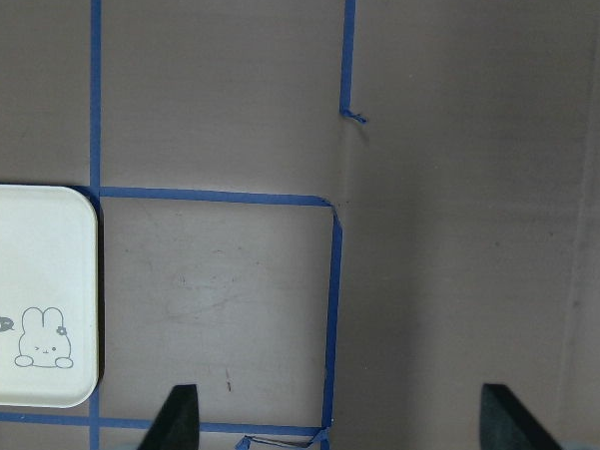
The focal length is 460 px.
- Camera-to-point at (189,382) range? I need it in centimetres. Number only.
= 47.6
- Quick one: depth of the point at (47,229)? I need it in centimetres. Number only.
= 46.1
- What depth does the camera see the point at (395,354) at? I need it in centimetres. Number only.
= 47.0
